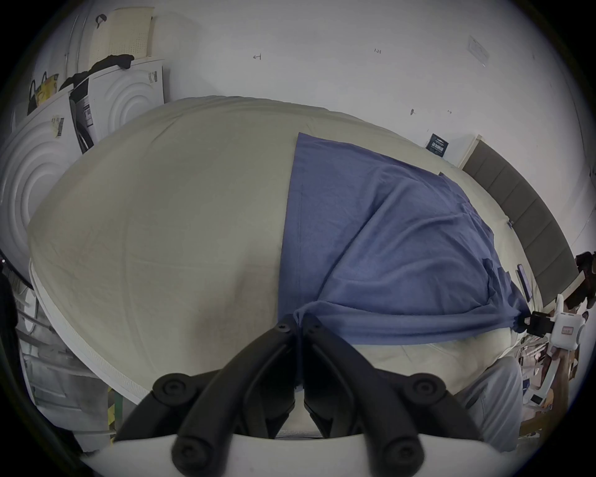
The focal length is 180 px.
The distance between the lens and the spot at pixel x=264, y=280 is 16.5 cm.
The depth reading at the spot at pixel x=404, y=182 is 32.5 cm.
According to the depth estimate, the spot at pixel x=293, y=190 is 25.4 cm from the camera.
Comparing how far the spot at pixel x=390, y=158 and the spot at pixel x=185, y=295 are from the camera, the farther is the spot at pixel x=390, y=158.
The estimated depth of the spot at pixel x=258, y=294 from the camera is 15.5 cm.
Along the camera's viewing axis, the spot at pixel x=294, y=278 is 17.0 cm out.
